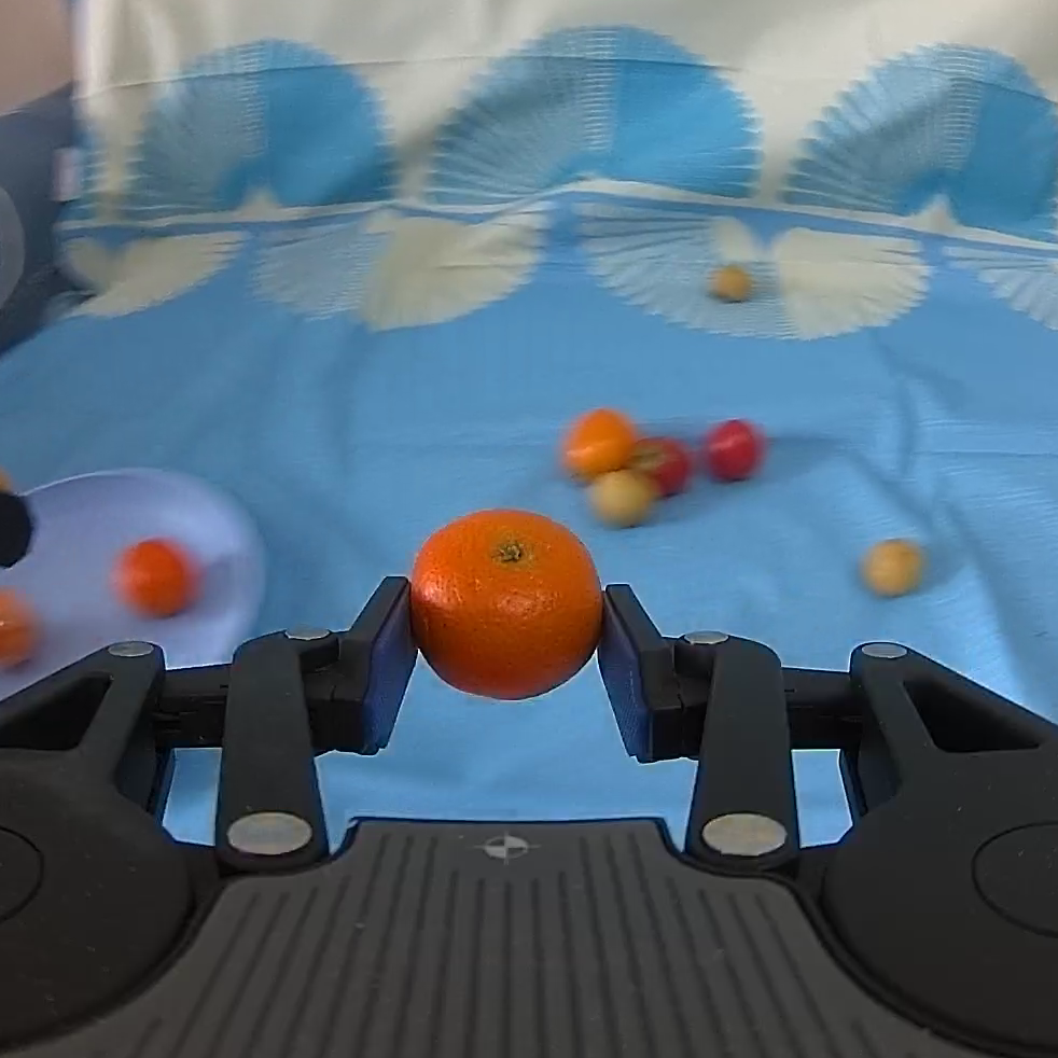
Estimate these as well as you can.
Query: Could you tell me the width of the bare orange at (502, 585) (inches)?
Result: 1.2 inches
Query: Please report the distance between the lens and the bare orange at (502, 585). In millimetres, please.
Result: Roughly 123 millimetres.
